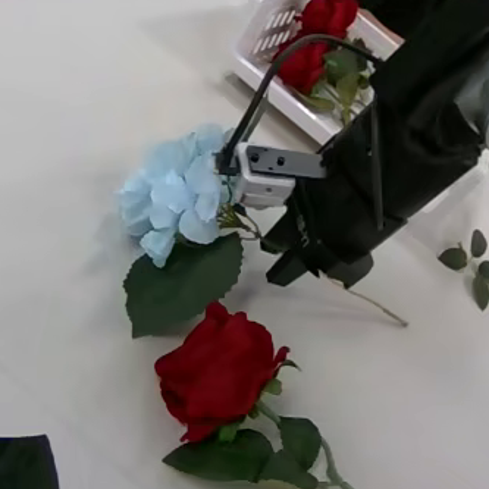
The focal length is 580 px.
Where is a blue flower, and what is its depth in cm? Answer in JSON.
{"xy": [176, 196], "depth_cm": 42.8}
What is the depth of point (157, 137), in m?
0.59
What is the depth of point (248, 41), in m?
0.76
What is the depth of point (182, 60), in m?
0.73
